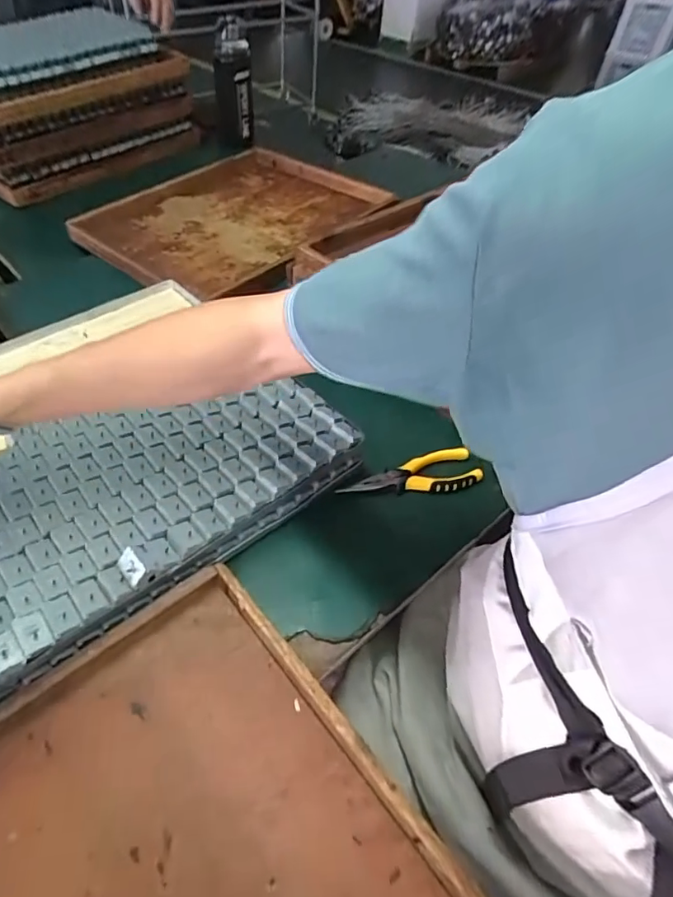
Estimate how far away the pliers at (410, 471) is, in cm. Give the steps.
Edge pixels: (335, 492), (482, 468)
Real size parallel to the image plane ≈ 16.3 cm
Size in pixels = √((482 - 335)² + (492 - 468)²) = 149 px
Focal length ≈ 500 px
Depth = focal length × real size / size in pixels = 500 × 16.3 / 149 = 54.7 cm
